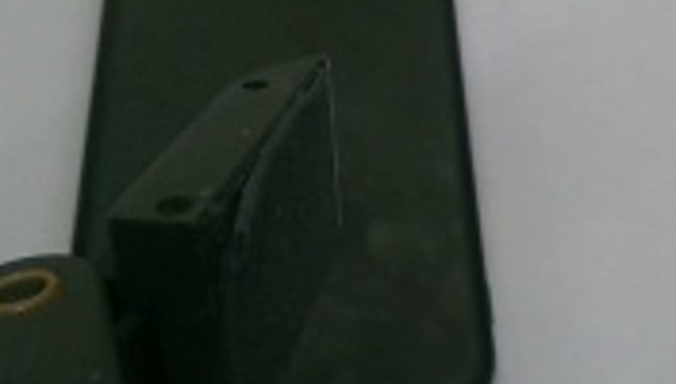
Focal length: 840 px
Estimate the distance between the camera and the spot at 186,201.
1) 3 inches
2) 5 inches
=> 1
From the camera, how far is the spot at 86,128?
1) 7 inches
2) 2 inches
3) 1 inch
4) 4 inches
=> 1
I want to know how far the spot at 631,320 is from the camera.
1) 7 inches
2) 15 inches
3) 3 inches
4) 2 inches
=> 1
